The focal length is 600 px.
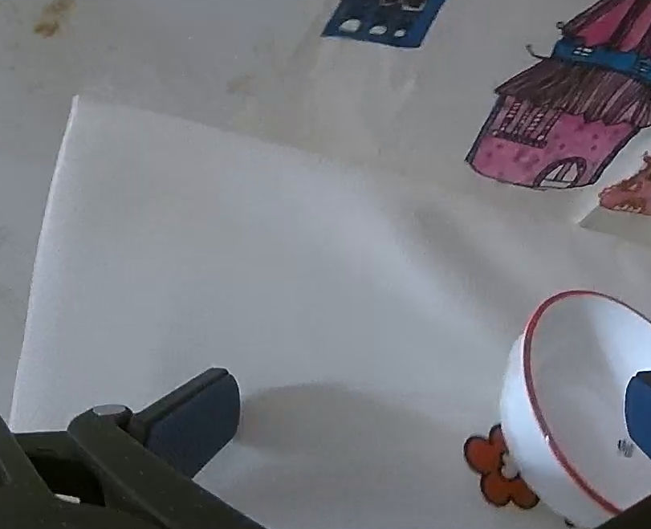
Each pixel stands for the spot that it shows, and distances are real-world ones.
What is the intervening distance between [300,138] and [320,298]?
0.242ft

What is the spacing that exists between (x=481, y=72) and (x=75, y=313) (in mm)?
173

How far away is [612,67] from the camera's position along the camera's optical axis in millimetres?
223

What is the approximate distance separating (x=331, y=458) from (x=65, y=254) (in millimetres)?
100

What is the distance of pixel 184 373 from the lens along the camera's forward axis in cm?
16.6

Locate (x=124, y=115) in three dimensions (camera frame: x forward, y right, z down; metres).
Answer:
(0.214, -0.077, -0.055)

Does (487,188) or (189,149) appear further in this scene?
(487,188)

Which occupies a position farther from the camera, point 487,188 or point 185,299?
point 487,188

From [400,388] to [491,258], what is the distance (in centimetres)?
8.5

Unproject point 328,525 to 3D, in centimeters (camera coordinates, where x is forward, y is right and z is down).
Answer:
(15.3, -0.1, 7.1)

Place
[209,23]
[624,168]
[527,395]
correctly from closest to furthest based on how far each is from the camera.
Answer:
[527,395] → [209,23] → [624,168]

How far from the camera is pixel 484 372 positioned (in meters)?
0.207

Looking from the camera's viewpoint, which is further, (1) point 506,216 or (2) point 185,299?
(1) point 506,216

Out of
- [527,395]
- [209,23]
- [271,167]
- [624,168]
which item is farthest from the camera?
[624,168]

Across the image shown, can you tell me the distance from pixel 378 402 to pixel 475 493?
0.042 m

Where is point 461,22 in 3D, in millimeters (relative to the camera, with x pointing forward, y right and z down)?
(206, 48, -90)

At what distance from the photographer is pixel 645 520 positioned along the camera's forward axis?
2.35 inches

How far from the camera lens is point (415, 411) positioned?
18.6 centimetres

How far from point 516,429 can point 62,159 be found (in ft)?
0.562

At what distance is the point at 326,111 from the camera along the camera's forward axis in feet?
0.767

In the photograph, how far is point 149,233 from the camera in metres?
0.189

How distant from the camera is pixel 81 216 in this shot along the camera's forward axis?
18.3 cm

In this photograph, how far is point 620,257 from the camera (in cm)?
29.0
